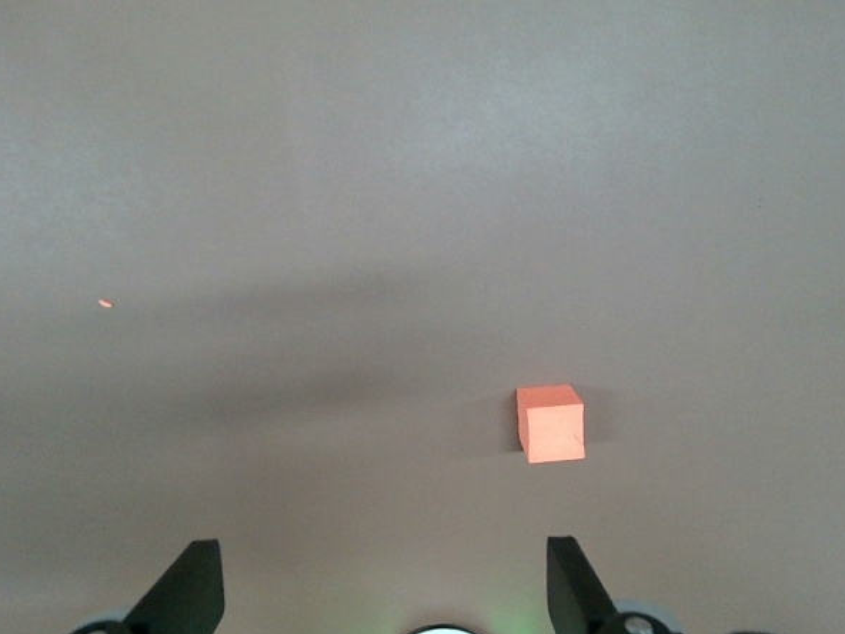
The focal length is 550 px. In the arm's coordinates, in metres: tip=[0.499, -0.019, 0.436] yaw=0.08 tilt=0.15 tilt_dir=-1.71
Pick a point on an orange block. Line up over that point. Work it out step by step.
Orange block: pixel (550, 410)
Where the gripper would land: (420, 291)
Offset right in the image: about 0.133 m
Offset up in the image: about -0.116 m
Image right, in the arm's axes = (cos(yaw), sin(yaw)) = (cos(0.08), sin(0.08)) = (0.997, 0.080)
Image up, in the arm's axes = (-sin(yaw), cos(yaw)) = (-0.080, 0.997)
Move = offset right * image right + offset up * image up = 0.133 * (0.997, 0.080) + (-0.116) * (-0.080, 0.997) = (0.142, -0.105) m
Goal = tip + move = (0.499, -0.019) + (0.142, -0.105) = (0.641, -0.124) m
Distance to move = sqrt(0.142^2 + (-0.105)^2) = 0.177 m
Lined up before moving (within 0.02 m)? 0.177 >= 0.02, so no
